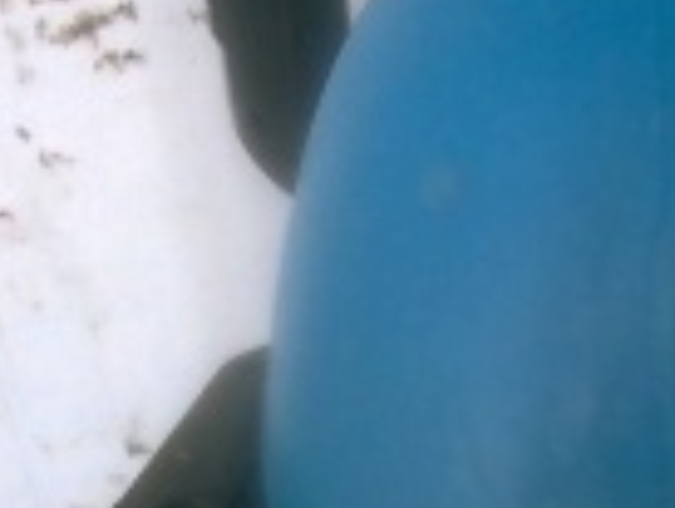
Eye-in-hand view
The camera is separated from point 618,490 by 6.5 cm.
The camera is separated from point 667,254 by 6.8 cm.
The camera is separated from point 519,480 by 6.7 cm.
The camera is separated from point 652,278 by 6.8 cm.
